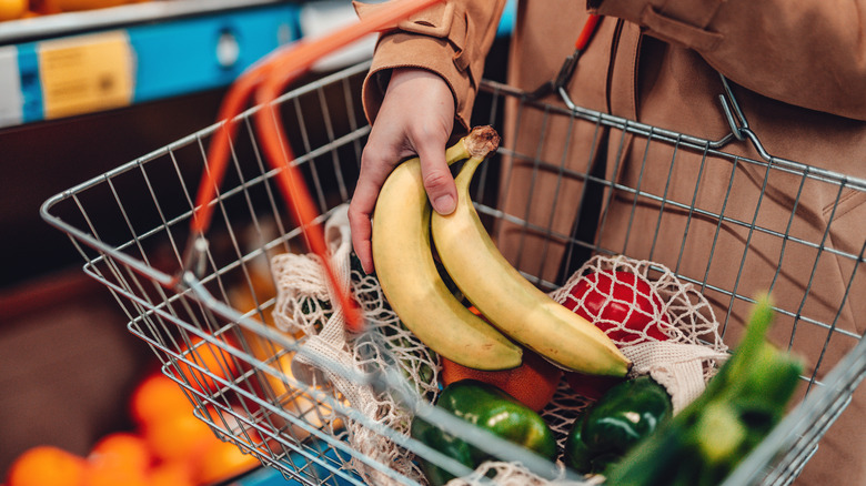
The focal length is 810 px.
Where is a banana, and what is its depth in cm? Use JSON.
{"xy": [515, 292], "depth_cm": 56.0}
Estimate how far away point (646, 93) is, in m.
0.683
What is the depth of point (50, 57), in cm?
77.9
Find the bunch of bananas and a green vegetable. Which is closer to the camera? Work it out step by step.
Bunch of bananas: pixel (474, 280), depth ≈ 56.7 cm
Green vegetable: pixel (616, 424), depth ≈ 48.1 cm
Depths: 48.1 < 56.7
Closer to the camera: green vegetable
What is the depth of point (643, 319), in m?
0.603
